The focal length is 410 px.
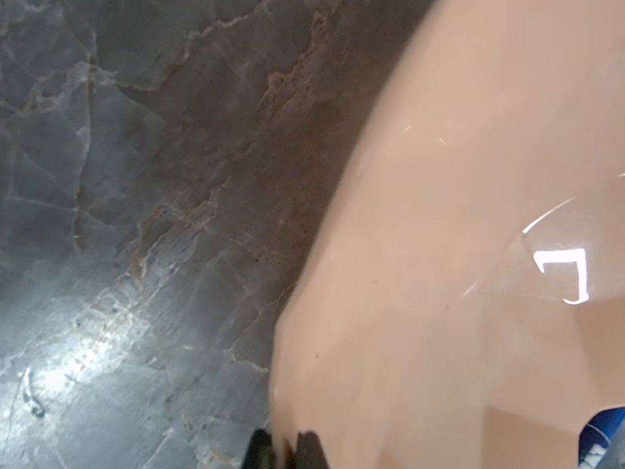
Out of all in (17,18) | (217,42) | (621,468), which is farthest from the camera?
(621,468)

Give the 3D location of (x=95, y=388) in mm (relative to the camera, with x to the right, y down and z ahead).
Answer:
(-69, 45, 126)

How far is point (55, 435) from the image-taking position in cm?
12.4

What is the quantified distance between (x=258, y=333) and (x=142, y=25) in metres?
0.10

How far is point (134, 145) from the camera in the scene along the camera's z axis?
11.1 centimetres

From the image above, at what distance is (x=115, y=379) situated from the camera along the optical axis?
0.421 ft

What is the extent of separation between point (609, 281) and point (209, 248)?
0.709 feet

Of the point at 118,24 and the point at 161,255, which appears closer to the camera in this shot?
the point at 118,24

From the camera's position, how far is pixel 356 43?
0.14 meters

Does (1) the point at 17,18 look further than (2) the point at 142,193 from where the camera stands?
No

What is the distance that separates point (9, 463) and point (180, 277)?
0.232 feet

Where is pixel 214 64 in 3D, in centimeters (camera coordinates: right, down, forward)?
(-2.9, -4.7, 11.6)

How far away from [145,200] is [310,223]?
0.06m

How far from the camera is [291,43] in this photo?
5.00 inches

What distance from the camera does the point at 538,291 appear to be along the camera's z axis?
0.22 meters

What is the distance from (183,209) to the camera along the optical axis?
0.12 metres

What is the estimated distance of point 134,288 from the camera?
0.12m

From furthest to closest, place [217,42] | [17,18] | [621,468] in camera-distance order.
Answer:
[621,468] → [217,42] → [17,18]

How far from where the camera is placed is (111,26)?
100 millimetres

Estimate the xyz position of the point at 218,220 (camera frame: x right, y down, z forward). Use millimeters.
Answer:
(-31, -5, 131)

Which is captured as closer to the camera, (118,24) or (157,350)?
(118,24)

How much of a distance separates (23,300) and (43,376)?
0.94 inches

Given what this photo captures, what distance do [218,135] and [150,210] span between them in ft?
0.10
